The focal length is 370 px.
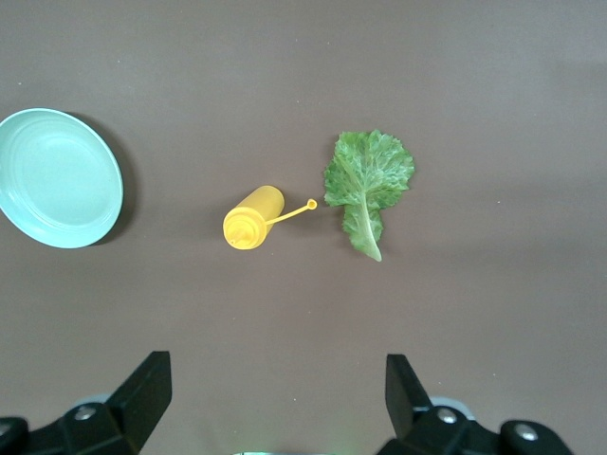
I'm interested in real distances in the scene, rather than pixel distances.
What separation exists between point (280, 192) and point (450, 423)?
0.426 m

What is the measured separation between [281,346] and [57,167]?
0.430 meters

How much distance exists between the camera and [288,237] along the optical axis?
53.6cm

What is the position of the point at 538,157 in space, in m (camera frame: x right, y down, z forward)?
(0.304, -0.093, 0.475)

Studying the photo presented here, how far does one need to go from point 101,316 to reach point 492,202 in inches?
24.74

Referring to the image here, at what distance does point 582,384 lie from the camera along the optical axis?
565 millimetres

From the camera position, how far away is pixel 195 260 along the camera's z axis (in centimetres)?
55.9

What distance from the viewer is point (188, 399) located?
63.7 cm

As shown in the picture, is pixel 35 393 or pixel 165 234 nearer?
pixel 165 234

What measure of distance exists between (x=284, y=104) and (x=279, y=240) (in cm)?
18.9

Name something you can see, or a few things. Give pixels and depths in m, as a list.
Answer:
- lettuce [368,175]: 0.481 m

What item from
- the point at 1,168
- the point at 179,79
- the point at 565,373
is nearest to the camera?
the point at 179,79

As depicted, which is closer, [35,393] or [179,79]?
[179,79]

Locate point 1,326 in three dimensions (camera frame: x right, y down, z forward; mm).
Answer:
(-523, 168, 625)

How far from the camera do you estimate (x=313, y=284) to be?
55.4 cm

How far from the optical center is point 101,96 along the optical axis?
1.638 ft

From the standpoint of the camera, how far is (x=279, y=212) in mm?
487

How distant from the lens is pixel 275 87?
47.8 centimetres
